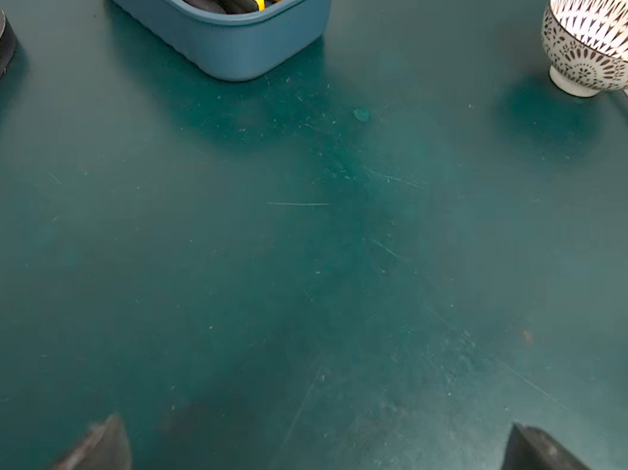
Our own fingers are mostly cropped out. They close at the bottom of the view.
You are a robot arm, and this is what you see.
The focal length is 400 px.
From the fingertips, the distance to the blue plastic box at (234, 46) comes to 284 mm.
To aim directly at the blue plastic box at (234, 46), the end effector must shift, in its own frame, up.
